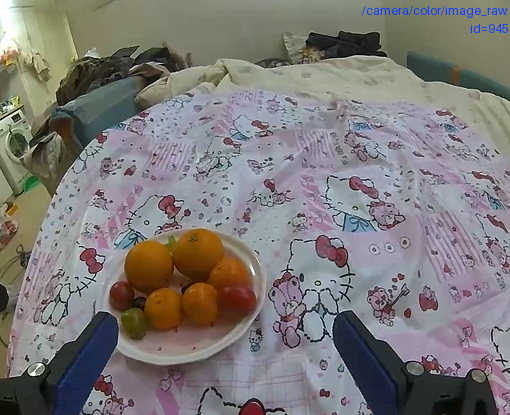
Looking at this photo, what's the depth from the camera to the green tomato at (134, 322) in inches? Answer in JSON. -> {"result_in": 8.9}
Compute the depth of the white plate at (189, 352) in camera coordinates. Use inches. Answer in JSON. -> {"result_in": 8.4}
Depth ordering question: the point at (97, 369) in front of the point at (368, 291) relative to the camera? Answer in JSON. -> {"result": true}
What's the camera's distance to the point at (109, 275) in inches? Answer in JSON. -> {"result_in": 11.3}
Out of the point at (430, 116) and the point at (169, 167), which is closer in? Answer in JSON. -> {"result": "point at (169, 167)"}
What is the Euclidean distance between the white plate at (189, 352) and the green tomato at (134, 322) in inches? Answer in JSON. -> {"result_in": 2.6}
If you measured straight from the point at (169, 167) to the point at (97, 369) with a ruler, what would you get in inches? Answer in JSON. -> {"result_in": 19.1}
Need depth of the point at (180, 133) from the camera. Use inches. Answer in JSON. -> {"result_in": 24.5}
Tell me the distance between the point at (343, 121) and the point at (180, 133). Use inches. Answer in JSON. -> {"result_in": 15.3}
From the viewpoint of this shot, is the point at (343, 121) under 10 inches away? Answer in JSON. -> {"result": false}
